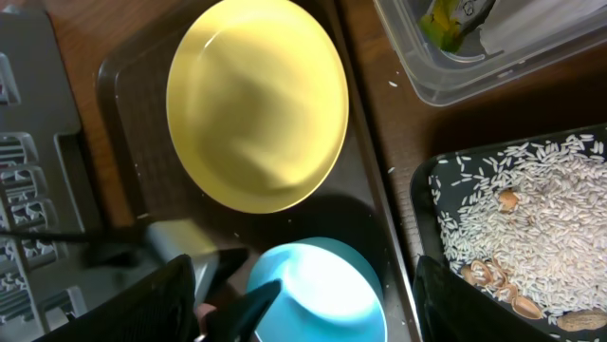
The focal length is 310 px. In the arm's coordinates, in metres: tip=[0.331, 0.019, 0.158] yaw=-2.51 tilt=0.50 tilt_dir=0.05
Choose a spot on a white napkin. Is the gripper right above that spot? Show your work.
White napkin: pixel (524, 20)
Where the gripper would land: (389, 183)
Gap right in the picture ≈ 0.071 m
Gap up in the picture ≈ 0.103 m
Picture right, in the arm's axes = (cos(yaw), sin(yaw)) = (cos(-2.51), sin(-2.51)) = (-0.807, -0.590)
Picture up, in the arm's axes = (-sin(yaw), cos(yaw)) = (0.590, -0.807)
Move = gap right · picture right + gap up · picture up = 0.071 · (-0.807, -0.590) + 0.103 · (0.590, -0.807) = (0.003, -0.125) m
Target = tip + move = (0.331, 0.019) + (0.003, -0.125) = (0.334, -0.106) m
Distance to move = √(0.003² + (-0.125)²) = 0.125 m
Lined up (within 0.02 m)? 0.125 ≥ 0.02, so no
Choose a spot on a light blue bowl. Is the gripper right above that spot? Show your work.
Light blue bowl: pixel (325, 309)
Where the gripper would land: (389, 183)
Gap right in the picture ≈ -0.050 m
Gap up in the picture ≈ -0.123 m
Picture right, in the arm's axes = (cos(yaw), sin(yaw)) = (cos(-2.51), sin(-2.51)) = (-0.807, -0.590)
Picture up, in the arm's axes = (-sin(yaw), cos(yaw)) = (0.590, -0.807)
Move = gap right · picture right + gap up · picture up = -0.050 · (-0.807, -0.590) + (-0.123) · (0.590, -0.807) = (-0.032, 0.129) m
Target = tip + move = (0.331, 0.019) + (-0.032, 0.129) = (0.299, 0.148) m
Distance to move = √((-0.032)² + 0.129²) = 0.133 m
Lined up (within 0.02 m)? 0.133 ≥ 0.02, so no
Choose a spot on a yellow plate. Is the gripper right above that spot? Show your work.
Yellow plate: pixel (258, 89)
Where the gripper would land: (389, 183)
Gap right in the picture ≈ -0.117 m
Gap up in the picture ≈ 0.075 m
Picture right, in the arm's axes = (cos(yaw), sin(yaw)) = (cos(-2.51), sin(-2.51)) = (-0.807, -0.590)
Picture up, in the arm's axes = (-sin(yaw), cos(yaw)) = (0.590, -0.807)
Move = gap right · picture right + gap up · picture up = -0.117 · (-0.807, -0.590) + 0.075 · (0.590, -0.807) = (0.139, 0.009) m
Target = tip + move = (0.331, 0.019) + (0.139, 0.009) = (0.470, 0.028) m
Distance to move = √(0.139² + 0.009²) = 0.139 m
Lined up (within 0.02 m)? 0.139 ≥ 0.02, so no
